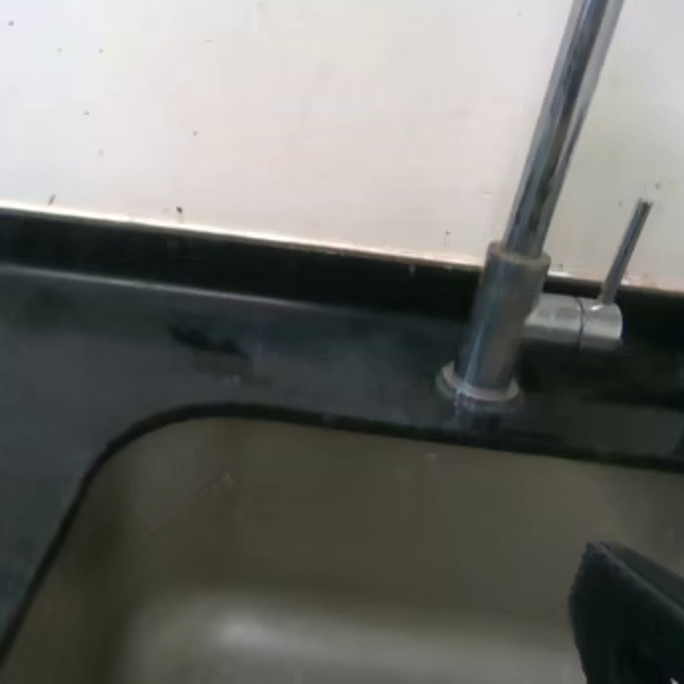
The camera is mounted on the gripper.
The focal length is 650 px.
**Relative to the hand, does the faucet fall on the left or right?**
right

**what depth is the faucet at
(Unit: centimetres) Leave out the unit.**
38.9

